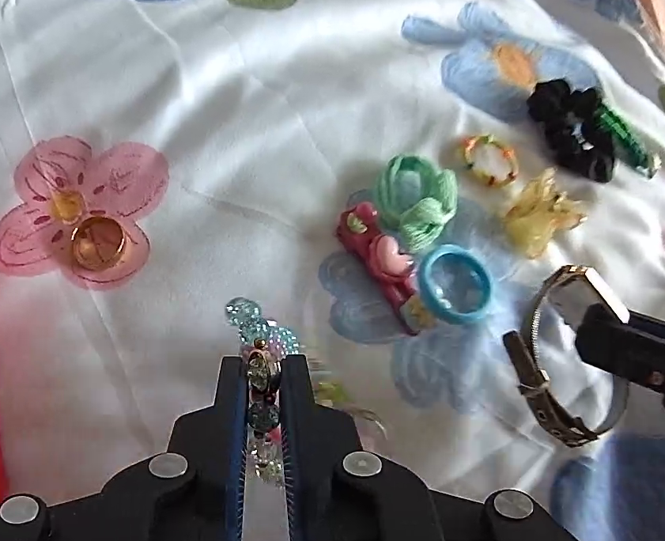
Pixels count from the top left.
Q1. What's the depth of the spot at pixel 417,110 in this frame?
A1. 0.248 meters

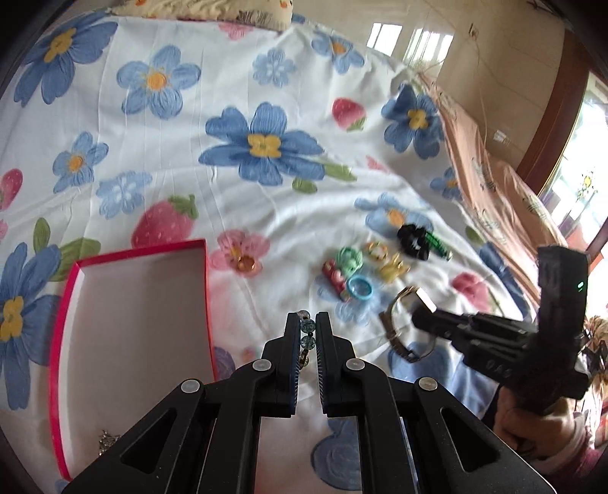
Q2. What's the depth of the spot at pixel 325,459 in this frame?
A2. 0.146 meters

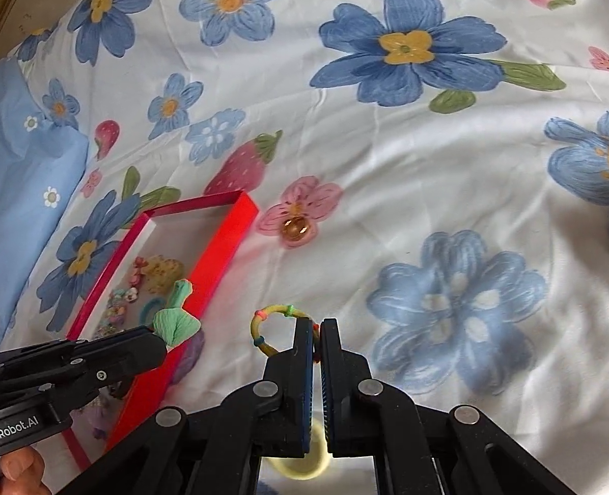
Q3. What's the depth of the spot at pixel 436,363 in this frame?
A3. 0.152 meters

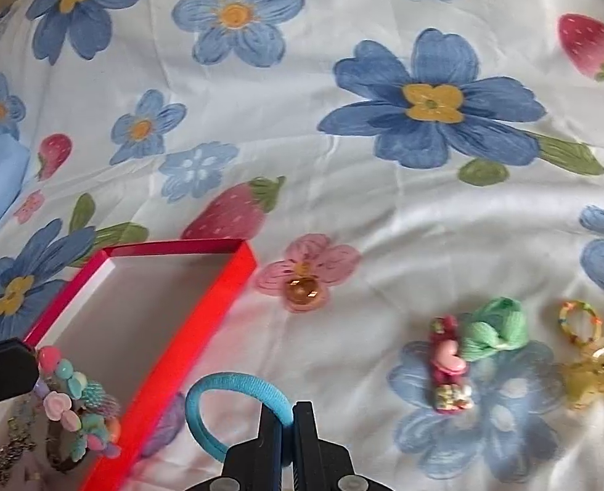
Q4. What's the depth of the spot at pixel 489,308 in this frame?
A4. 0.215 meters

